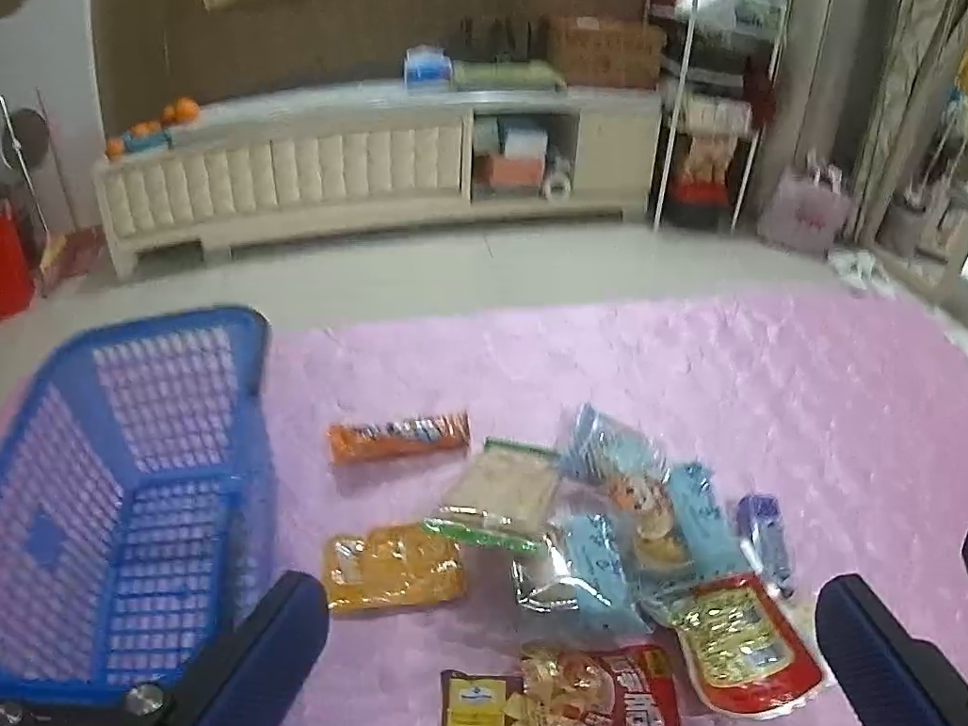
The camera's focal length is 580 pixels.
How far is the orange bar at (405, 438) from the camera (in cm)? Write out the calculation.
Physical size ≈ 10.7 cm
Edge pixels: (329, 446), (470, 432)
Apparent size = √((470 − 329)² + (446 − 432)²) = 142 px
Depth = focal length × physical size / apparent size = 580 × 10.7 / 142 = 43.7 cm
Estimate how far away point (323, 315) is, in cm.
129.8
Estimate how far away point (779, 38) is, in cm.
146.0
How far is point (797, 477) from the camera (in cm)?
45.4
